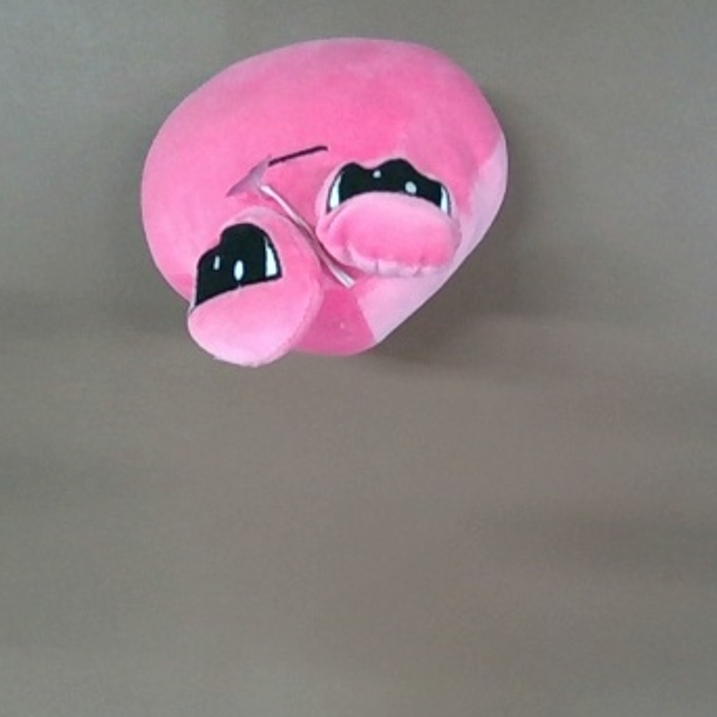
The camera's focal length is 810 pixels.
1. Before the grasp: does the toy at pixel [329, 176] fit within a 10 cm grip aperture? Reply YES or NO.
NO
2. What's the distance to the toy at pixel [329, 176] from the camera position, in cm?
32.0 cm
